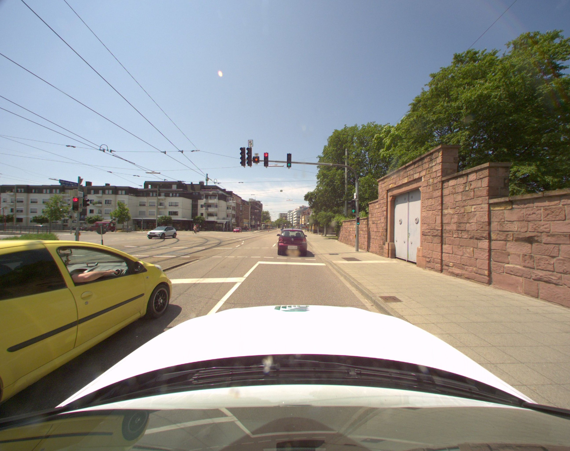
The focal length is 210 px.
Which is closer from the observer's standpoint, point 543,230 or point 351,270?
point 543,230

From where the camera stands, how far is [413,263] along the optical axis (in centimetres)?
840

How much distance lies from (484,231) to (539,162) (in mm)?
9196

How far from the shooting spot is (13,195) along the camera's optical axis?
199ft

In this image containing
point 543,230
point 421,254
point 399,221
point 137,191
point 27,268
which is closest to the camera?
point 27,268

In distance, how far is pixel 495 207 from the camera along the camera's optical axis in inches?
190

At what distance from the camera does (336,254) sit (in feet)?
40.2

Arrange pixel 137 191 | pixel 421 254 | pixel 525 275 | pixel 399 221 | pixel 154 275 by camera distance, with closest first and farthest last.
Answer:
pixel 154 275 < pixel 525 275 < pixel 421 254 < pixel 399 221 < pixel 137 191

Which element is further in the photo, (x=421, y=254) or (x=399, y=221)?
(x=399, y=221)

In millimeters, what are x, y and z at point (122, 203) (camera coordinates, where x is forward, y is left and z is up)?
(52739, 41207, 4996)

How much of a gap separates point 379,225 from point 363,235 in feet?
9.21

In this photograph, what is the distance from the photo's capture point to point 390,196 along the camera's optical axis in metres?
10.1

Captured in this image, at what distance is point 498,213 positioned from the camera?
4.76 m

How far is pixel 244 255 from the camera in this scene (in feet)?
36.4

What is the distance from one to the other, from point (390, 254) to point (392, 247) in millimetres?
333

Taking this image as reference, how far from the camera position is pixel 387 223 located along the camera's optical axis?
407 inches

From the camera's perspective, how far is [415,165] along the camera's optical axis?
786 cm

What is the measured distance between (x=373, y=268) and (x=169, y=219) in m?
63.6

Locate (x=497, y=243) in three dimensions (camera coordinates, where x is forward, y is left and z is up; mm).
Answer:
(4792, -4675, -434)

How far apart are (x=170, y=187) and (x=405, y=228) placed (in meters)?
72.7

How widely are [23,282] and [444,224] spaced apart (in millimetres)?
8478

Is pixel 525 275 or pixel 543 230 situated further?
pixel 525 275

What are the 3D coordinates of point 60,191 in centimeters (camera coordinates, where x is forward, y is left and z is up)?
(6059, 6500, 930)
